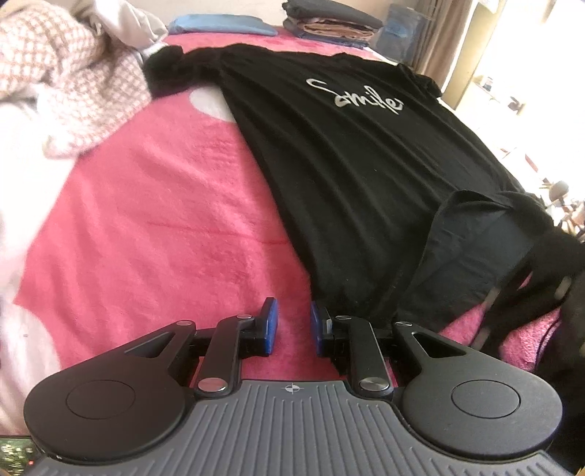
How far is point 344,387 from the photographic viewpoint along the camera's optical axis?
0.06 metres

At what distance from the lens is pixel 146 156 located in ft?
0.68

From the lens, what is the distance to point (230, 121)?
266mm

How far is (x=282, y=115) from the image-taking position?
0.30m

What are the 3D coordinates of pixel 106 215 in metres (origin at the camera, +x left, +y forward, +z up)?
(0.137, 0.165, 0.018)

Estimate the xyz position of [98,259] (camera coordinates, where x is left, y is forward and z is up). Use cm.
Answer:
(12.9, 14.5, -1.3)

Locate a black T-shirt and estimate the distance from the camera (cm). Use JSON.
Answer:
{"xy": [350, 154], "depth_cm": 28.0}

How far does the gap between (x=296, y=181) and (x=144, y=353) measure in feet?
0.61

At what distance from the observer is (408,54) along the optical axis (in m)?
1.33

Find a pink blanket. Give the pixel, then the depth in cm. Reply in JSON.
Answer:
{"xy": [157, 227], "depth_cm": 17.2}

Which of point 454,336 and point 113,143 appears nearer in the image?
point 454,336

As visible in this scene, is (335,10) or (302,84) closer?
(302,84)

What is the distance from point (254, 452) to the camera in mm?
41

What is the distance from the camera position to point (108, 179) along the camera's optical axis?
0.603 feet

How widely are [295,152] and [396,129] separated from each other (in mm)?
183

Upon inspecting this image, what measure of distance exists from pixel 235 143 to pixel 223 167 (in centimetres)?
3.9

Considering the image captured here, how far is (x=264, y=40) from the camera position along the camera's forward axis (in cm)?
53.5

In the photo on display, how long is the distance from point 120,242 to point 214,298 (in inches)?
3.04

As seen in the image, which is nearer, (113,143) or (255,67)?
(113,143)
